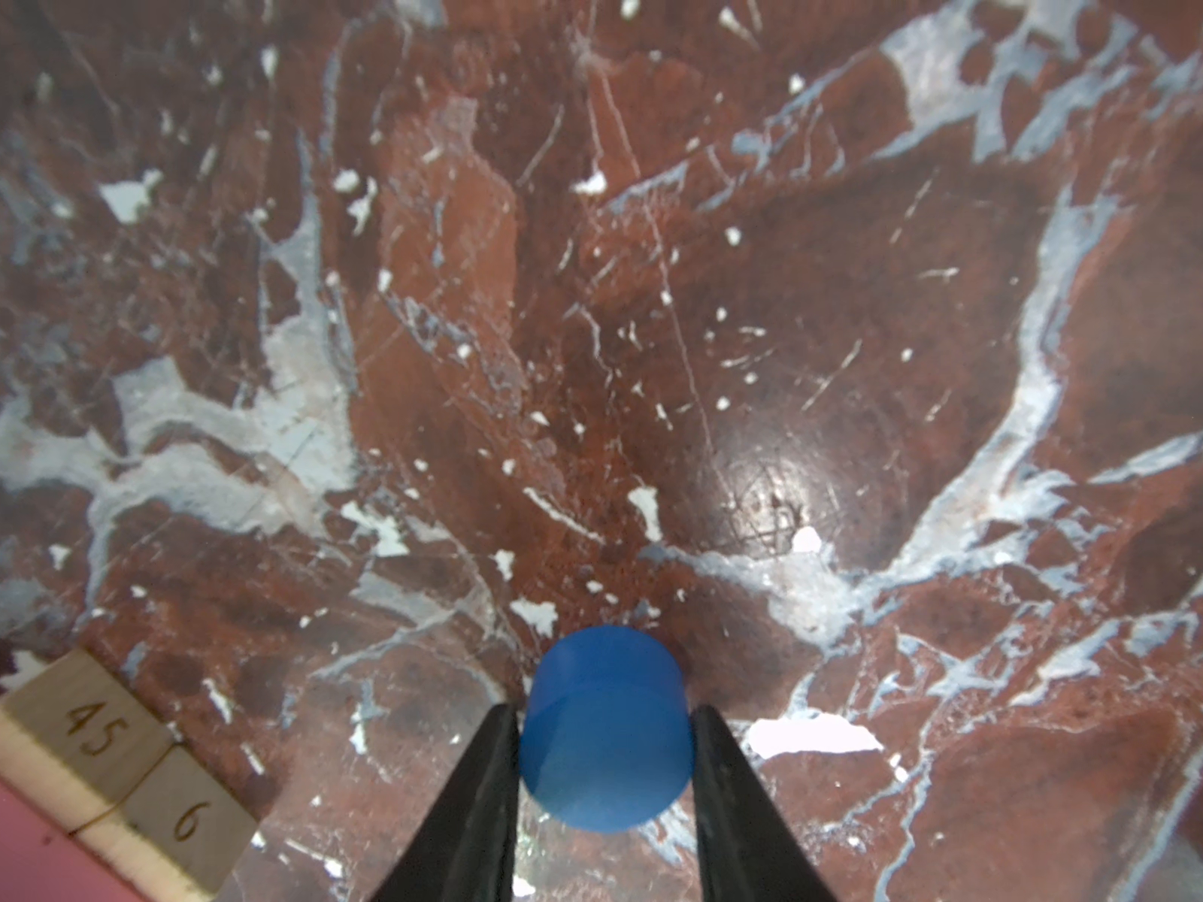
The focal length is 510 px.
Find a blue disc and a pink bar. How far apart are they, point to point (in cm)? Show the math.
Blue disc: at (607, 743), depth ≈ 8.5 cm
Pink bar: at (20, 856), depth ≈ 8.3 cm
Difference in the image plane ≈ 9.8 cm
Depth difference = 8.5 − 8.3 = 0.2 cm
Distance = √(difference in the image plane² + depth difference²) = √(9.8² + 0.2²) = 9.8 cm
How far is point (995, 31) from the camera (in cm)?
6.9
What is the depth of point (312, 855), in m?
0.113
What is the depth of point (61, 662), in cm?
9.2
